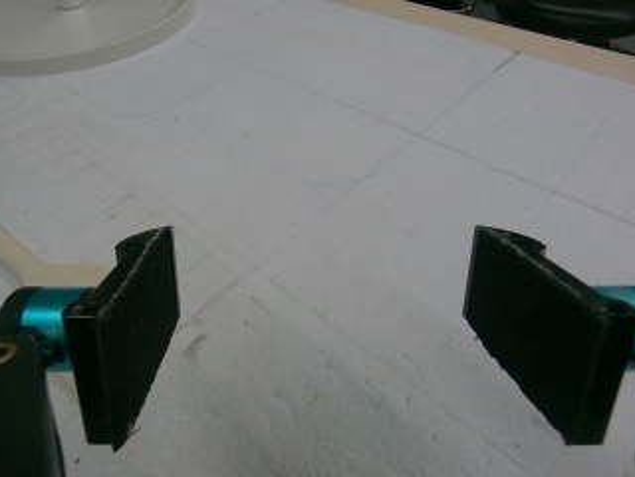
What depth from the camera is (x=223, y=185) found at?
8.14 inches

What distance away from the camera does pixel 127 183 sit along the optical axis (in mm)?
207

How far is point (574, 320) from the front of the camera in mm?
72

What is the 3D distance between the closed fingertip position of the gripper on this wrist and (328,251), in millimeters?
66

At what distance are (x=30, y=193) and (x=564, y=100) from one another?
0.972 ft

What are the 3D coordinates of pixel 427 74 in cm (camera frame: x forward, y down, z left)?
(28.4, -10.5, -7.0)

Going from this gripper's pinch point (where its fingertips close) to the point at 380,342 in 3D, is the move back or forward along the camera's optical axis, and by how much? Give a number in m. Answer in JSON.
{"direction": "forward", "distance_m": 0.037}

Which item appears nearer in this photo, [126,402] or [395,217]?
[126,402]

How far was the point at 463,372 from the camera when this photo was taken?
5.65 inches

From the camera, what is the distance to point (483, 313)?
99 mm

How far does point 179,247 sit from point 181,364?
5.5 cm

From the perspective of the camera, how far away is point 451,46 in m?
0.313

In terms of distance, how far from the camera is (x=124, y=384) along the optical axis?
0.071 meters

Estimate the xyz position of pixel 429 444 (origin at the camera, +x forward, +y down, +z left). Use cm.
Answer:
(12.8, 5.9, -3.2)

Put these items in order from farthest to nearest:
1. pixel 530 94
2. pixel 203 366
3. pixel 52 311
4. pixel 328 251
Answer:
pixel 530 94
pixel 328 251
pixel 203 366
pixel 52 311

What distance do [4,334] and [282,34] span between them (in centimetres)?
31.6

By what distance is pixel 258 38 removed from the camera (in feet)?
1.072

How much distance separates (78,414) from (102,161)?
144 mm

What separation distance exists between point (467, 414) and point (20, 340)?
121 mm

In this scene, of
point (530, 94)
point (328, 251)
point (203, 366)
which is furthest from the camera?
point (530, 94)

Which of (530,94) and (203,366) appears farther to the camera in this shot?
(530,94)

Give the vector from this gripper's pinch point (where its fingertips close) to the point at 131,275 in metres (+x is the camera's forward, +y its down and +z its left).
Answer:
(-0.036, 0.000, 0.032)

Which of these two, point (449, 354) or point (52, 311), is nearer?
point (52, 311)

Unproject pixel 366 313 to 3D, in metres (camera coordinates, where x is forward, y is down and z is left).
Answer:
(0.158, 0.027, -0.017)

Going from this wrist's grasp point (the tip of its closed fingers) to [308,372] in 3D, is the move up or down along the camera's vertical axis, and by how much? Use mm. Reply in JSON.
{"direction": "down", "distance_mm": 38}

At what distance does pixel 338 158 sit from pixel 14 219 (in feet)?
0.521

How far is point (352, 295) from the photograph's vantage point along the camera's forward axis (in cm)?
16.4
